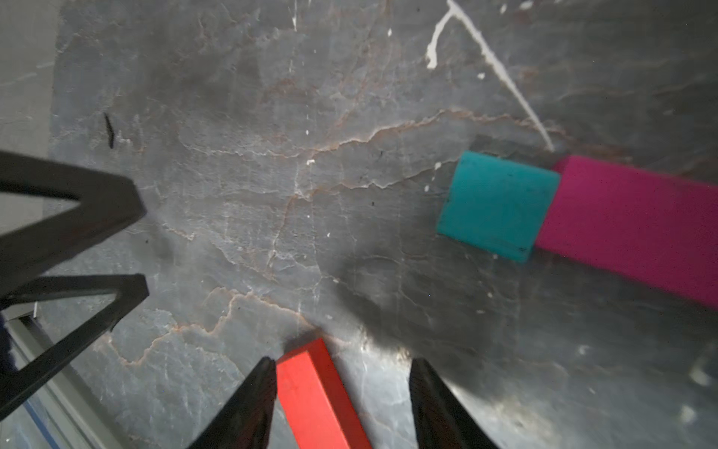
> Is the TCP nearer the magenta rectangular block at (632,220) or the red rectangular block at (322,418)?
A: the magenta rectangular block
B: the red rectangular block
B: the red rectangular block
